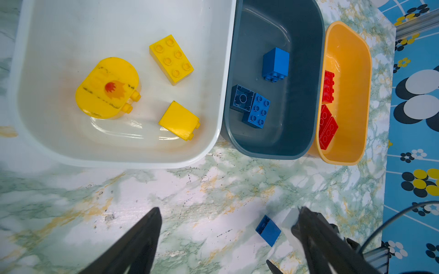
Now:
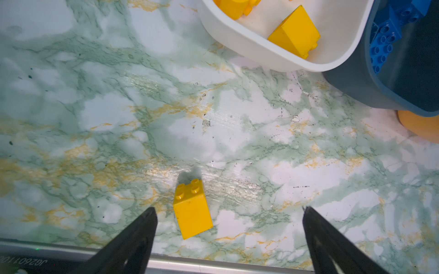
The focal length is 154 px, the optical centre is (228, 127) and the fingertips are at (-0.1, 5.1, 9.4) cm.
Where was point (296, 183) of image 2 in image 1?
[219, 232]
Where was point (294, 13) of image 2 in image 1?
[170, 107]
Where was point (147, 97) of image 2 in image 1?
[29, 220]
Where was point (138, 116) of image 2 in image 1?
[21, 242]
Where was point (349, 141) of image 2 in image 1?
[259, 178]
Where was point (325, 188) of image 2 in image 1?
[247, 224]
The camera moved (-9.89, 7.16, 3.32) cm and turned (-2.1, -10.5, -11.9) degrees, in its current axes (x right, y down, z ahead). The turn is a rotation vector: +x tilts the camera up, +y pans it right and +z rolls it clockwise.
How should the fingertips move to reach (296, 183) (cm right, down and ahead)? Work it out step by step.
In image 1: (219, 232)
Lens distortion: small
With the camera's turn undone = (219, 232) rotated by (2.1, 10.5, 11.9) degrees = (227, 222)
Parallax in x = 227 − 296 = -69 px
Pixels from centre = 227 − 228 = -1 px
Depth = (focal length × move right − pixels from centre × move ahead) / parallax = (154 × (-9.89) − (-1) × 3.32) / (-69) = (-1523.06 − (-3.32)) / (-69) = -1519.74 / (-69) = 22.0 cm
Right of the camera ≈ 9.7 cm
Down from the camera ≈ 7.5 cm
Offset = (right, down, depth) − fingertips = (9.7, 7.5, 22.0) − (-0.1, 5.1, 9.4) = (9.8, 2.4, 12.6) cm
If I closed now, would that point be between the fingertips? no
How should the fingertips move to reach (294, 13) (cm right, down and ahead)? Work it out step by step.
In image 1: (170, 107)
Lens distortion: small
With the camera's turn undone = (170, 107) rotated by (2.1, 10.5, 11.9) degrees = (206, 94)
Parallax in x = 206 − 294 = -88 px
Pixels from centre = 206 − 228 = -22 px
Depth = (focal length × move right − pixels from centre × move ahead) / parallax = (154 × (-9.89) − (-22) × 3.32) / (-88) = (-1523.06 − (-73.04)) / (-88) = -1450.02 / (-88) = 16.5 cm
Right of the camera ≈ 7.1 cm
Down from the camera ≈ -11.4 cm
Offset = (right, down, depth) − fingertips = (7.1, -11.4, 16.5) − (-0.1, 5.1, 9.4) = (7.2, -16.5, 7.1) cm
If I closed now, would that point be between the fingertips? no
